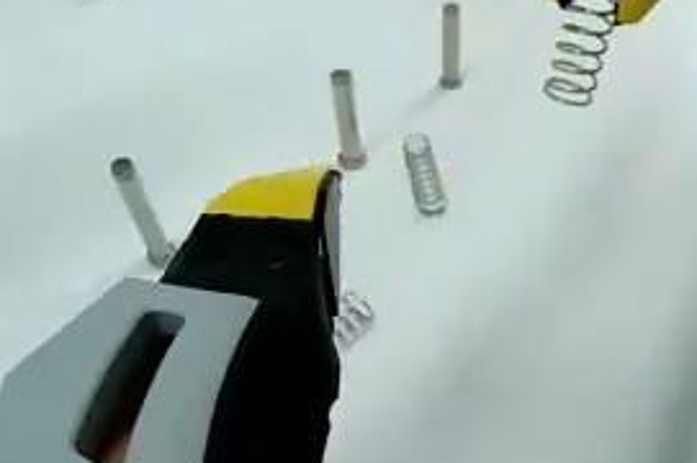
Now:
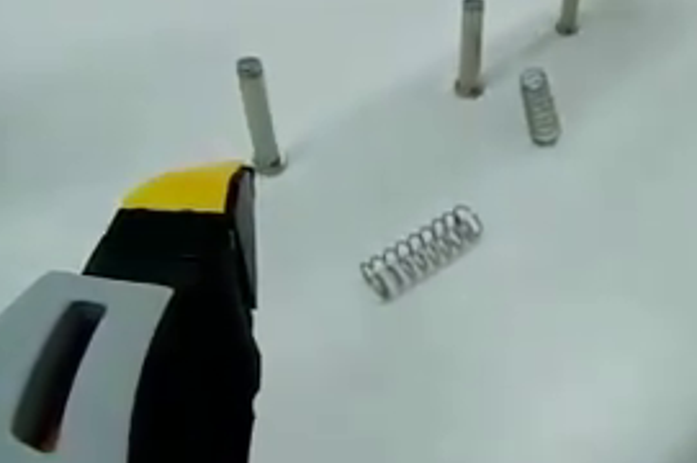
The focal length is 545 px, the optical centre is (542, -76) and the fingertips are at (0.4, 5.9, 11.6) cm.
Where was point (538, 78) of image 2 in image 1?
[421, 143]
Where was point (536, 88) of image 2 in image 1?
[419, 154]
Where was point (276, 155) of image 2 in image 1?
[167, 249]
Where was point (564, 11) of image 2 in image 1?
[446, 65]
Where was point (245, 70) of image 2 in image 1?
[119, 172]
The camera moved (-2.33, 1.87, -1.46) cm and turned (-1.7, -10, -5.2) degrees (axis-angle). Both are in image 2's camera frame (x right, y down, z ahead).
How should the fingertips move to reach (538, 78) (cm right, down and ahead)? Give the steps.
In image 1: (421, 143)
Lens distortion: too large to triangulate
Depth ≈ 30.2 cm
Right of the camera ≈ -0.2 cm
Down from the camera ≈ 8.8 cm
From the fingertips = (right, down, depth) - fingertips = (-0.2, 8.8, 30.2) - (0.4, 5.9, 11.6) = (-0.6, 2.9, 18.6) cm
Between the fingers? no
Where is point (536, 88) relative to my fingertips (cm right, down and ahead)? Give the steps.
In image 1: (419, 154)
Lens distortion: too large to triangulate
Depth ≈ 29.4 cm
Right of the camera ≈ -0.4 cm
Down from the camera ≈ 9.2 cm
From the fingertips = (right, down, depth) - fingertips = (-0.4, 9.2, 29.4) - (0.4, 5.9, 11.6) = (-0.8, 3.3, 17.8) cm
Between the fingers? no
